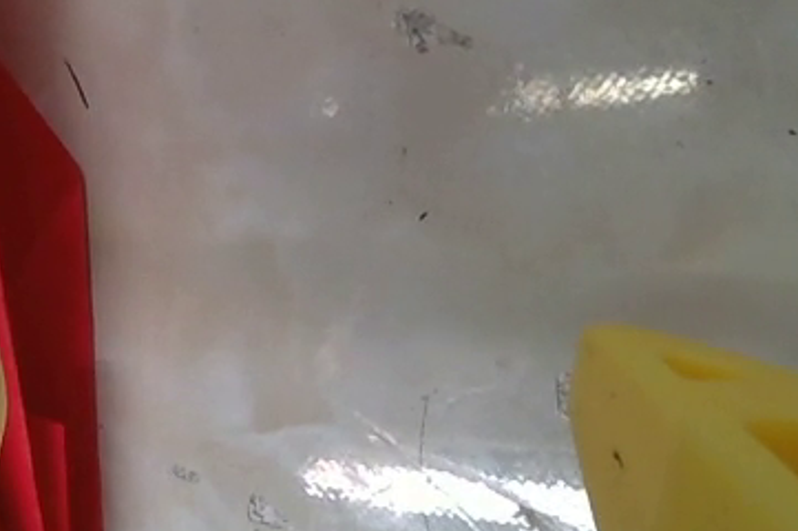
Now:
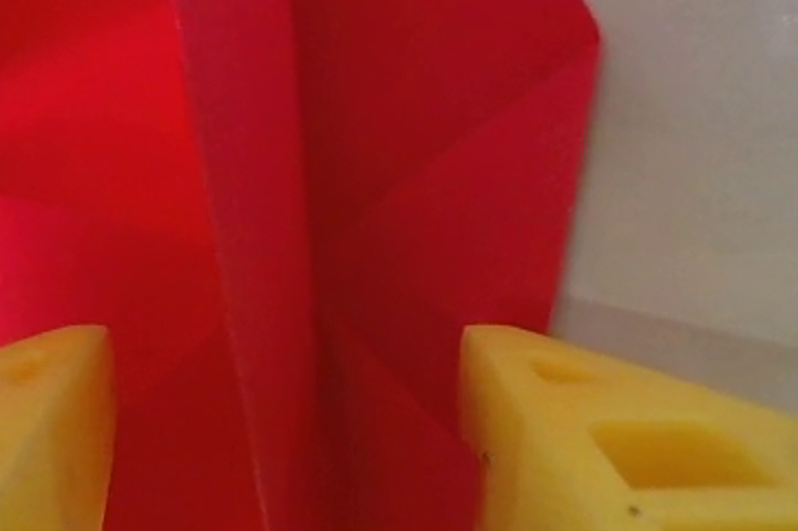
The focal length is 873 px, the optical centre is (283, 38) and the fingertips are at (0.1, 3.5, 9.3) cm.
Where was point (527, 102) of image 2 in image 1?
[50, 229]
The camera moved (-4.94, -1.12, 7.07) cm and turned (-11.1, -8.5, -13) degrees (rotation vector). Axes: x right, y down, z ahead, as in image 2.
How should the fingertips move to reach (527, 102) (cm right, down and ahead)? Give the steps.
Match in image 1: (50, 229)
Lens distortion: small
Without the rotation = (50, 229) rotated by (11.1, 8.5, 13) degrees = (170, 15)
Shift in x = 170 - 527 = -357 px
Pixels from centre = 170 - 283 = -113 px
Depth = (focal length * move right - pixels from centre * move ahead) / shift = (873 * (-4.94) - (-113) * 7.07) / (-357) = (-4312.62 - (-798.91)) / (-357) = -3513.71 / (-357) = 9.8 cm
Right of the camera = (x - centre x) * depth / focal length = (527 - 283) * 9.8 / 873 = 2.7 cm
Down from the camera = (y - centre y) * depth / focal length = (102 - 38) * 9.8 / 873 = 0.7 cm
Offset = (right, down, depth) - fingertips = (2.7, 0.7, 9.8) - (0.1, 3.5, 9.3) = (2.6, -2.8, 0.5) cm
If I closed now, would that point be between the fingertips? no
